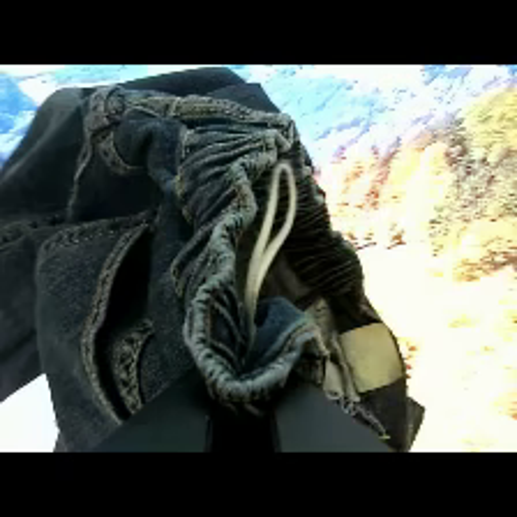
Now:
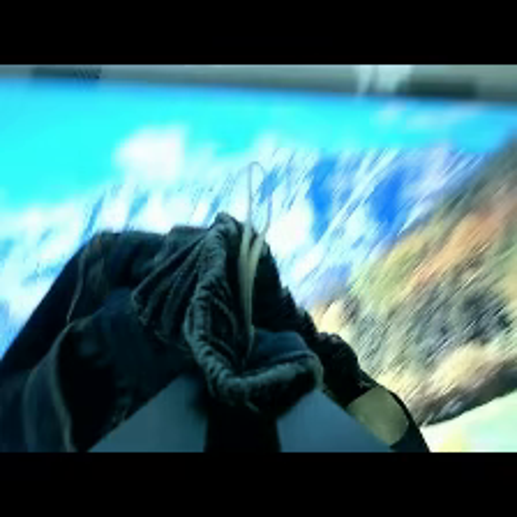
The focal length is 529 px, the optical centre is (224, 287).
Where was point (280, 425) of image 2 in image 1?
on the gripper
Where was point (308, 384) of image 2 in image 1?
on the gripper
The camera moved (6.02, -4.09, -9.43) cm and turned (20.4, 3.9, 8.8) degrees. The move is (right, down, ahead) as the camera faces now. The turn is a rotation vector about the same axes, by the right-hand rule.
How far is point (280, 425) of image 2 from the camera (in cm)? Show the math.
Same point in image 1: it moves with the camera, so can't triangulate
Depth ≈ 11.2 cm
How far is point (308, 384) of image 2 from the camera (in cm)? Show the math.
Same point in image 1: it moves with the camera, so can't triangulate
Depth ≈ 12.8 cm
